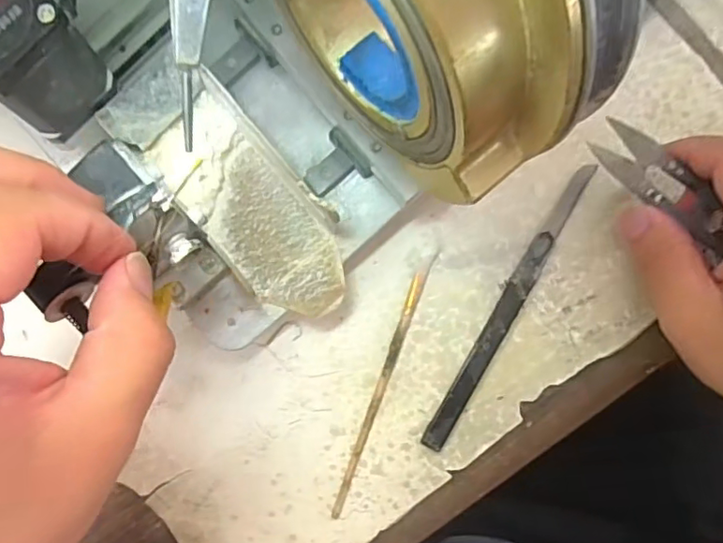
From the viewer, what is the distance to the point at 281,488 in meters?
0.298

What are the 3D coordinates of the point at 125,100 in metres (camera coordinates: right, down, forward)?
(-0.110, -0.077, 0.266)

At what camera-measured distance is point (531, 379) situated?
1.031 feet

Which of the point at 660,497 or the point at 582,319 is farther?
the point at 660,497

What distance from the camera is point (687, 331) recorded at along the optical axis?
11.10 inches

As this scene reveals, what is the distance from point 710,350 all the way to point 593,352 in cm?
5.3

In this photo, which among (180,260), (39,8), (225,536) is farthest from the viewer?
(225,536)

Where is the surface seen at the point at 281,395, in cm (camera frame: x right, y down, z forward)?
(-4.5, 6.9, 30.4)

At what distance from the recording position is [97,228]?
152 mm

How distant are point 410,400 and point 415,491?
1.97 inches

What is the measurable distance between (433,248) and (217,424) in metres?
0.150

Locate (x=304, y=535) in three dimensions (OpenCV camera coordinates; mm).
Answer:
(-32, 146, 295)

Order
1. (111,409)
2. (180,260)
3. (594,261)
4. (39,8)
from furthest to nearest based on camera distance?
(594,261) > (39,8) > (180,260) > (111,409)

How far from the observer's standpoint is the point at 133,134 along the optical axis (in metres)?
0.272

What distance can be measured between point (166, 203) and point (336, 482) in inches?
7.69

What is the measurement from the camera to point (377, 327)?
314 mm

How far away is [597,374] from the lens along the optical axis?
315 mm

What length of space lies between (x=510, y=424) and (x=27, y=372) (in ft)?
0.820

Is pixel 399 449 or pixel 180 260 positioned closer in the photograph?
pixel 180 260

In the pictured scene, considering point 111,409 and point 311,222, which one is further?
point 311,222

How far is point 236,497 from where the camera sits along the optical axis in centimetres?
29.5

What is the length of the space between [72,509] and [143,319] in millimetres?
54

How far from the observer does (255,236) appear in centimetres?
29.0
